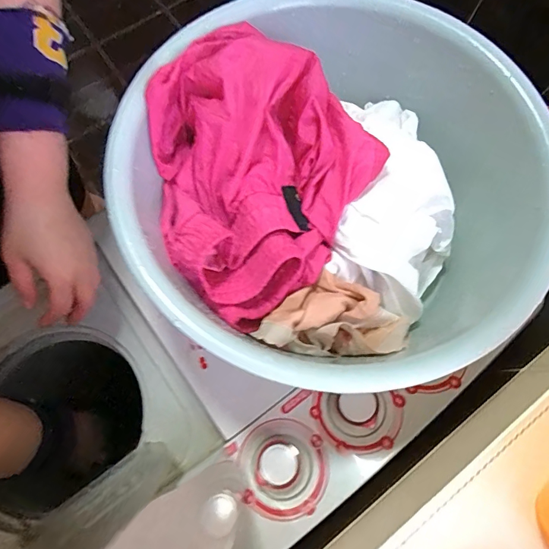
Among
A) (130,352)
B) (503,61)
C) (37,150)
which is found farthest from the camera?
(130,352)

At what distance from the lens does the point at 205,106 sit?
1.271 ft

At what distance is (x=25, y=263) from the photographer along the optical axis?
14.61 inches

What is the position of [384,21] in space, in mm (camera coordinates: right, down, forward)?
(114, -263, 420)

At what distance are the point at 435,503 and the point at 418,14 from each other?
17.73 inches

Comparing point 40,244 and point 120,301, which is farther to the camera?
point 120,301

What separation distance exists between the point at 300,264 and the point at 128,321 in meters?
0.252

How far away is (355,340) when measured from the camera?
0.348 m

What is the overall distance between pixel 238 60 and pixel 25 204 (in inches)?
9.07

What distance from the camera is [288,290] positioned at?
0.372m

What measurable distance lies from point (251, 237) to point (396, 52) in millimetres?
272

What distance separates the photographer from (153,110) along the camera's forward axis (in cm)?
37.3

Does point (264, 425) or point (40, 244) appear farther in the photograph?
point (264, 425)

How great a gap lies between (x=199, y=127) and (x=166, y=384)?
0.283 meters

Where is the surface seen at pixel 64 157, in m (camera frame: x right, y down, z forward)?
(-0.195, -0.109, 0.376)

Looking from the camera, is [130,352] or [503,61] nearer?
[503,61]

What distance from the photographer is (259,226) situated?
36.4cm

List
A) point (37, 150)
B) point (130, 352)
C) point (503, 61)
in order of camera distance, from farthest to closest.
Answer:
point (130, 352), point (503, 61), point (37, 150)

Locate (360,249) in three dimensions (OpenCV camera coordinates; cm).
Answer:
(7.9, -2.3, 37.2)

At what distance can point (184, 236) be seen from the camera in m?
0.363

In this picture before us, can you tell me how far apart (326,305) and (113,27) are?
1.868 metres

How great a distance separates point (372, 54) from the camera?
1.516ft

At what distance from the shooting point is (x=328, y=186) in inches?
15.04
